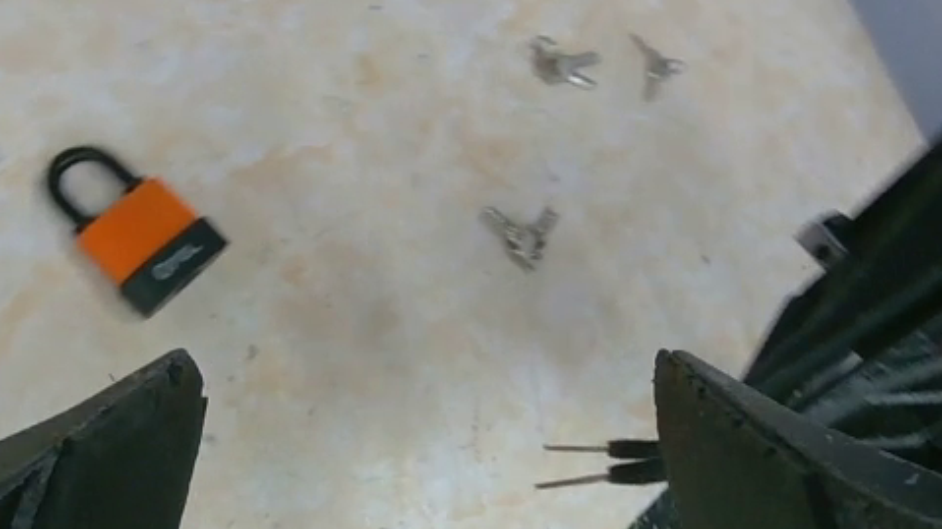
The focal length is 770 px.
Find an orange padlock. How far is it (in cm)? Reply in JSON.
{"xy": [150, 242], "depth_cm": 30.4}
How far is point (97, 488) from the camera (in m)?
0.103
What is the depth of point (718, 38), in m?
0.523
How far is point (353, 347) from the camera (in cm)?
35.8
